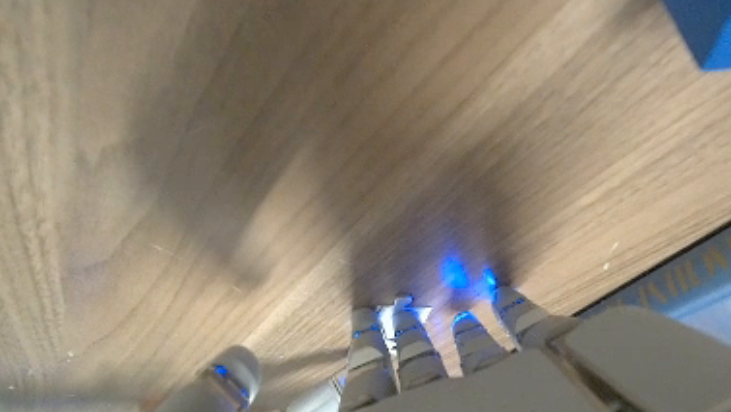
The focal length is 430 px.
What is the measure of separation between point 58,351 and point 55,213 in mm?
99

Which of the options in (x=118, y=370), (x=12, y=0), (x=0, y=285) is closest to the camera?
(x=12, y=0)

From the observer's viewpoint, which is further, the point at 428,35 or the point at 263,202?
the point at 263,202

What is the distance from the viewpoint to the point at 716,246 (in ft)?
0.448

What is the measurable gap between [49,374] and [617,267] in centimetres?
25.6

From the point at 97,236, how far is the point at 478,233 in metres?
0.113

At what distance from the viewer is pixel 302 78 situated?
0.094 metres

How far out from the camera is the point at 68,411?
0.838 ft

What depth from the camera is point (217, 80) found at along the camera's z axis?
94mm

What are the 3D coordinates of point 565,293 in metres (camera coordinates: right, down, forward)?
(0.086, 0.034, 0.175)

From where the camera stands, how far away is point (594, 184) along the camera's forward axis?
12.0 centimetres

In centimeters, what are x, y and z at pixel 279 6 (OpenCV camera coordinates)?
(-1.4, -3.1, 8.3)

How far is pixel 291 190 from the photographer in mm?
120

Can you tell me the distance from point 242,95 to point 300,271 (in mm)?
69

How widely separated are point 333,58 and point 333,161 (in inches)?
1.06

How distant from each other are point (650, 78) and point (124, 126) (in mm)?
114

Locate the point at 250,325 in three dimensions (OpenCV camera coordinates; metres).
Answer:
(-0.048, 0.047, 0.184)

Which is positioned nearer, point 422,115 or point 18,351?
point 422,115

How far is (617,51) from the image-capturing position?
0.087 m

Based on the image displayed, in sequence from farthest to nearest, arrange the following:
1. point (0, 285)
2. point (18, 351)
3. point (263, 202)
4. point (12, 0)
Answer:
point (18, 351) → point (0, 285) → point (263, 202) → point (12, 0)

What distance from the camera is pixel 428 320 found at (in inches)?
7.02

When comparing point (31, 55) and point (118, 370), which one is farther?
point (118, 370)

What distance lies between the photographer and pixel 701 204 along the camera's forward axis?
0.418 feet
